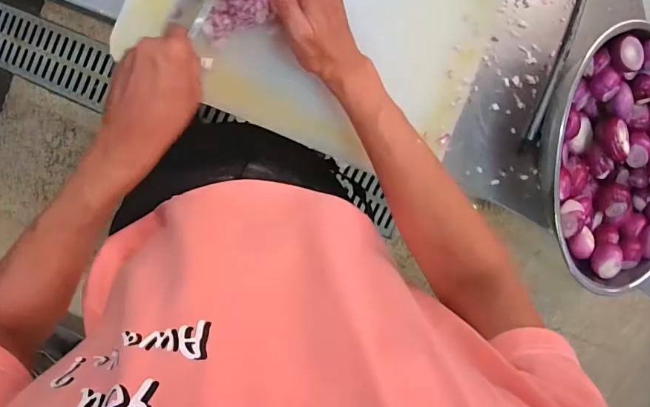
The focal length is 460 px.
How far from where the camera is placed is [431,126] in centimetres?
51.0

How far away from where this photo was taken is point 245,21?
1.431ft

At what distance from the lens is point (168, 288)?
0.262m

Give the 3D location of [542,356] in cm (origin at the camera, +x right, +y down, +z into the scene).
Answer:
(15.5, 10.7, 27.9)

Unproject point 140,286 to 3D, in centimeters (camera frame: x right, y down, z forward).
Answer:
(-11.7, 5.5, 27.5)

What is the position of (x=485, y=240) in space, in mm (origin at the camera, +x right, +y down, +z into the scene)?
(144, 34, 390)

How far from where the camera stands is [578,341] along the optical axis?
2326 mm

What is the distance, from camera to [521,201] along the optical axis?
619mm

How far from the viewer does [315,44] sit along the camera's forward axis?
39.3 centimetres

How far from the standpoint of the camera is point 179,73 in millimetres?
334

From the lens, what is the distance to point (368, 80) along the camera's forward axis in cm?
41.8

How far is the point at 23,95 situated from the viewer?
4.012 ft
